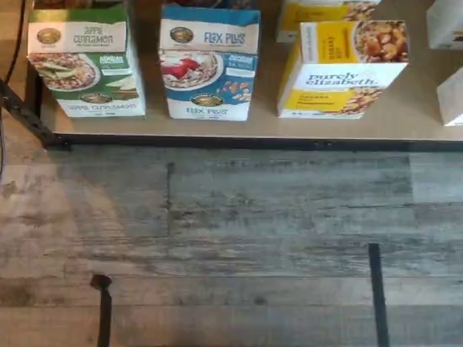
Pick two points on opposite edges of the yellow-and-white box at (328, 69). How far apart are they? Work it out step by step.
Physical span ≈ 15.6 cm
Endpoints: (284, 69), (401, 69)
Apparent span = 401 - 284 = 117 px
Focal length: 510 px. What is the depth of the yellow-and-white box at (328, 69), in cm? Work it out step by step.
Distance from the camera = focal length * physical span / apparent span = 510 * 15.6 / 117 = 68.0 cm
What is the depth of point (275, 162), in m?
0.889
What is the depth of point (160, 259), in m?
0.867
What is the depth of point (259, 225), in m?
0.871
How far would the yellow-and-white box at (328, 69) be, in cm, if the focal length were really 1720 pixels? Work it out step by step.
Distance from the camera = focal length * physical span / apparent span = 1720 * 15.6 / 117 = 229.3 cm
